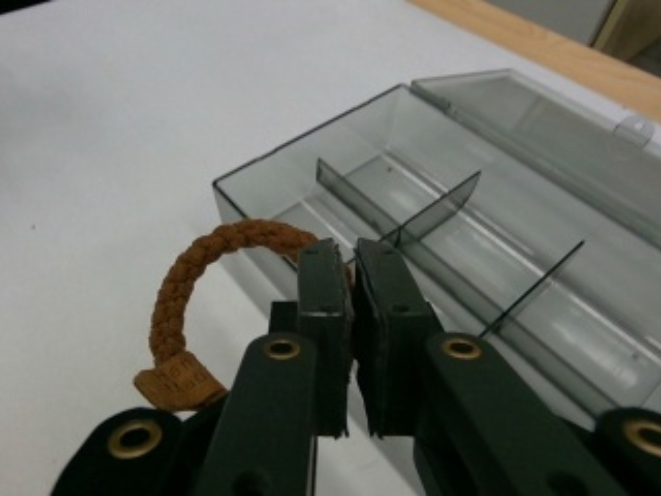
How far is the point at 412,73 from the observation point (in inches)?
13.11

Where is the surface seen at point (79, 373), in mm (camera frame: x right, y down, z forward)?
(-108, 54, 186)

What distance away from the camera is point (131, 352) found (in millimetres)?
193

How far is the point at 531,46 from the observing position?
1.308 feet

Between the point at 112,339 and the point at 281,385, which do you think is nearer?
the point at 281,385

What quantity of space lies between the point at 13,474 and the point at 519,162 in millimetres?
249

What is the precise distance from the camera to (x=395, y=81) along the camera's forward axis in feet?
1.066

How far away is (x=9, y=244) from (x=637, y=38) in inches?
68.03

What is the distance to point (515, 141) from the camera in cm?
28.7

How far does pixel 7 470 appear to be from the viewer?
16.2 centimetres

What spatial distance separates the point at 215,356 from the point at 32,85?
0.261 meters

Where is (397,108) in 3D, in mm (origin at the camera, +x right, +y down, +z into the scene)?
(37, -78, 253)

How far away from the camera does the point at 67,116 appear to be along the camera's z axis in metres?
0.291

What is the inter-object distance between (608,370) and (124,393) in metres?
0.204

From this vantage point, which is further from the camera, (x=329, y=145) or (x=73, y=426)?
(x=329, y=145)

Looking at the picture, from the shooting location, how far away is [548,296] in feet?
0.715

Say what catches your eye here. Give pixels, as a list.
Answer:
- brown braided bracelet (180, 280)
- clear smoky compartment box (226, 191)

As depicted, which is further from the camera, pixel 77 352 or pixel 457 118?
pixel 457 118
